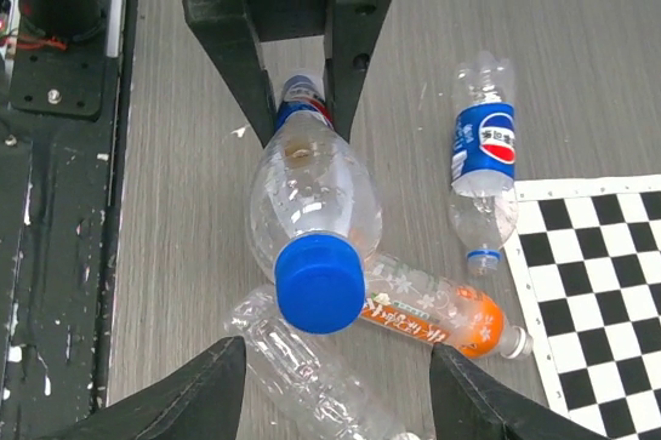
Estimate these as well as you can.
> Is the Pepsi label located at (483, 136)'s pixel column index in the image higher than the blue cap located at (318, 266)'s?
Yes.
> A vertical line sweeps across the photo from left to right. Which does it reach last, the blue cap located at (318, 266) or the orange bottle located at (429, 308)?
The orange bottle.
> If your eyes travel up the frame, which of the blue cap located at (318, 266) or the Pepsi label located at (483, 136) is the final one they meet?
The Pepsi label.
